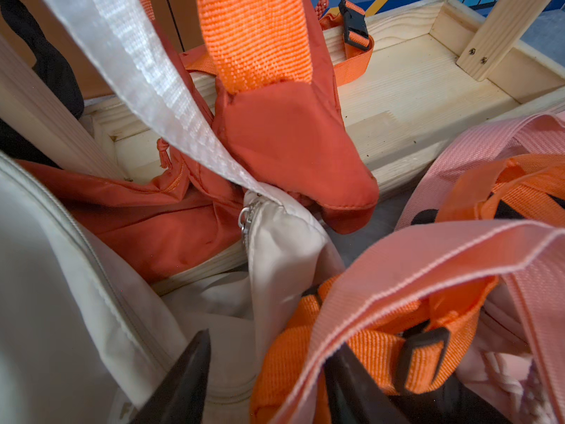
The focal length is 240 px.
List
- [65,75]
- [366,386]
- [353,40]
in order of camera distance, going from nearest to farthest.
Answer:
[366,386] < [65,75] < [353,40]

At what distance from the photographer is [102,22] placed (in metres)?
0.064

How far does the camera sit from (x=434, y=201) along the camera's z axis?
0.232 metres

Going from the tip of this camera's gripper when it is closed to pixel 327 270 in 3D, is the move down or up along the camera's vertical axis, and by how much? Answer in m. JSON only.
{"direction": "up", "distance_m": 0.022}

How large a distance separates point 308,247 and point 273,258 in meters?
0.017

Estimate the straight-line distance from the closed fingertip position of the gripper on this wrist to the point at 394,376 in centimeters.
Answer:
5.2

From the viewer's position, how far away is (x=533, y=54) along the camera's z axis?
32.3 cm

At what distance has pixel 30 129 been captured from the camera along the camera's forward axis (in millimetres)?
145

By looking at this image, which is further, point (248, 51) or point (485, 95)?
point (485, 95)

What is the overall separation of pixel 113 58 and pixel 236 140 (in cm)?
5.2

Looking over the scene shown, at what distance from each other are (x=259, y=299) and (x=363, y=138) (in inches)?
10.62

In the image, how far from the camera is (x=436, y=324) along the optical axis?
0.327ft

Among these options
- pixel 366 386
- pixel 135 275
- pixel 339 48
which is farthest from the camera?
pixel 339 48

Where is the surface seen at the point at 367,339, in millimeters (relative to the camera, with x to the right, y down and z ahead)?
(32, 46, 95)

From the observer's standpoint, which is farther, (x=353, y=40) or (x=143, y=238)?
(x=353, y=40)

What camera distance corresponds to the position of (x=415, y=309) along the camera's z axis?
106mm

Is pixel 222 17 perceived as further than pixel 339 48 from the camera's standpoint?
No

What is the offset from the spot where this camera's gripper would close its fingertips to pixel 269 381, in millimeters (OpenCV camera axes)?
(0, 13, -3)

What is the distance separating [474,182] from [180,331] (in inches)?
9.39

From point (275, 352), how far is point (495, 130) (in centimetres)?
26.2

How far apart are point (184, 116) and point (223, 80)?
20 mm

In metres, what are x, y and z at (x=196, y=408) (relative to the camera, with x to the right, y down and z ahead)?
(-0.028, 0.060, 0.077)

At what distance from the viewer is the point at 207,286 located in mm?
206

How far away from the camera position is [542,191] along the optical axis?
198mm

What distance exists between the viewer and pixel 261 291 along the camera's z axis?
11.2cm

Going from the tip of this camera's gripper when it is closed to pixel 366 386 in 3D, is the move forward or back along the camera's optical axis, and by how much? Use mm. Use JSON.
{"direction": "back", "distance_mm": 27}

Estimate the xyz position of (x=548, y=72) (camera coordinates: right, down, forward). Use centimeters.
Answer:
(33.4, -16.5, 31.7)
